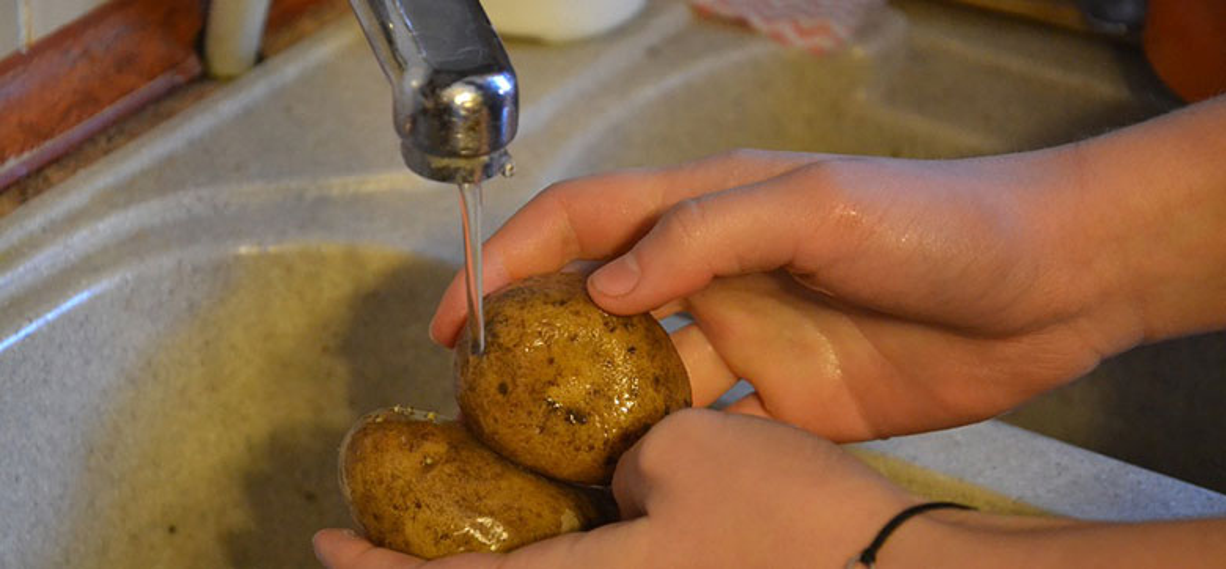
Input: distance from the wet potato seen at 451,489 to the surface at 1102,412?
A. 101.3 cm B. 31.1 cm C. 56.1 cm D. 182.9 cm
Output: B
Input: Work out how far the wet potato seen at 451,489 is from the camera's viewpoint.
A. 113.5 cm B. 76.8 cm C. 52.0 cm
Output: C
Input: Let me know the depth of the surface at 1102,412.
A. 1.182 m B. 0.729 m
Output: B
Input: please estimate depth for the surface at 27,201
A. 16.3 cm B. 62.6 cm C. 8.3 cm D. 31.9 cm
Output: B
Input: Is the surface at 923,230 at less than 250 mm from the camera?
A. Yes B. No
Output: B
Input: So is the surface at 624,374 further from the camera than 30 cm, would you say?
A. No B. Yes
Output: B
